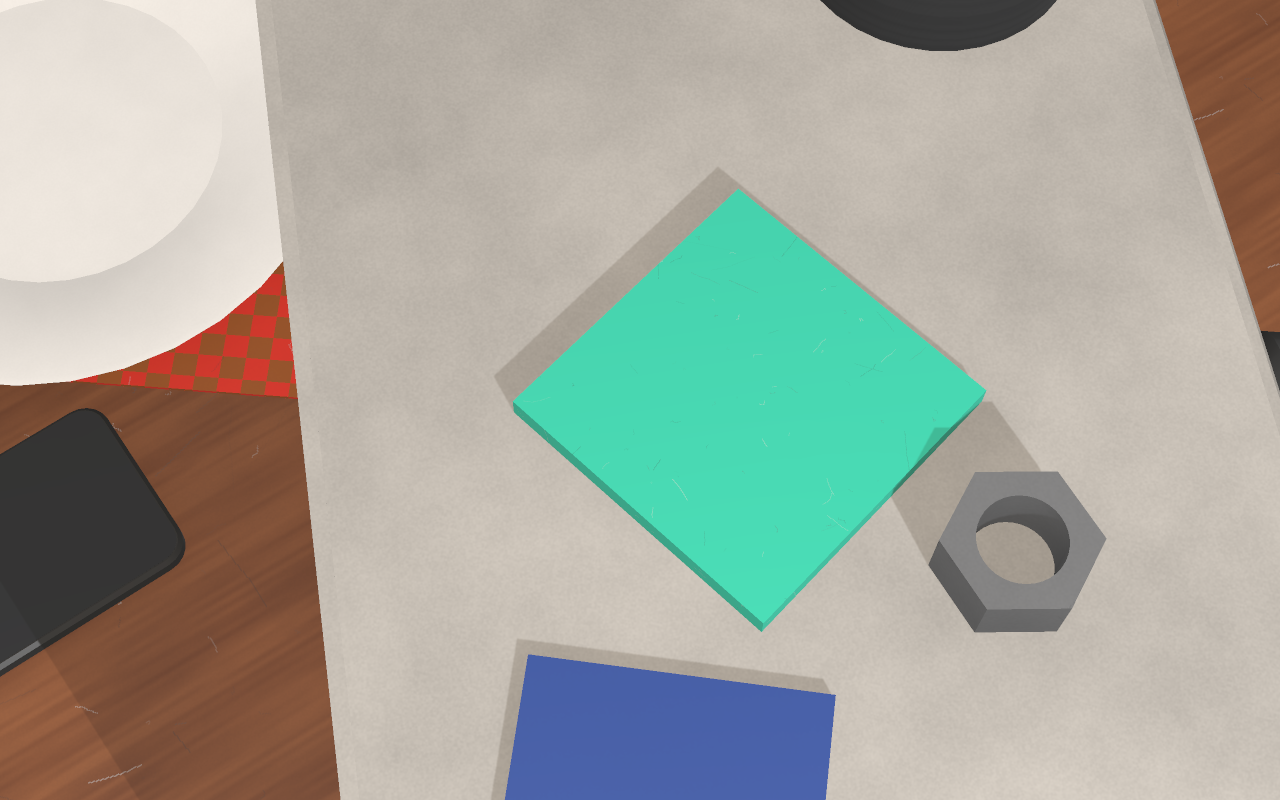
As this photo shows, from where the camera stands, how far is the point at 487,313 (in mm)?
487

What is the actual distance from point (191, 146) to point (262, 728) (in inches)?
9.32

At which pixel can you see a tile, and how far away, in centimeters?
[749,406], 47.1 centimeters

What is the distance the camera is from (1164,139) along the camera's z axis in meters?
0.509

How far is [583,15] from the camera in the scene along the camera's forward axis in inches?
20.55

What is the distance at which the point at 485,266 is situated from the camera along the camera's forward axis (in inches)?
19.39

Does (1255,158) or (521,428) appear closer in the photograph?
(521,428)

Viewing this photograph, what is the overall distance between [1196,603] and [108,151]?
49.9cm

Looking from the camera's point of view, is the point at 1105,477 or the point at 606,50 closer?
the point at 1105,477

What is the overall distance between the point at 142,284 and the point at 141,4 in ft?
0.428

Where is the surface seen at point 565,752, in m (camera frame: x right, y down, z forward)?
(-0.016, 0.076, 0.441)

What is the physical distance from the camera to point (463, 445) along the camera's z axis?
474 millimetres

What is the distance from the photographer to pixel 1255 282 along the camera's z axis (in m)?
0.791

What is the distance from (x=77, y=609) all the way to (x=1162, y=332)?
16.18 inches

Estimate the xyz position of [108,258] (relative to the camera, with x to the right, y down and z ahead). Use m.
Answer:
(-0.204, -0.054, 0.782)

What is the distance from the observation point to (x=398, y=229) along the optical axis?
19.54 inches

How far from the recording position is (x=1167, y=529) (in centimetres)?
46.7

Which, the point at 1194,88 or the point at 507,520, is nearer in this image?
the point at 507,520
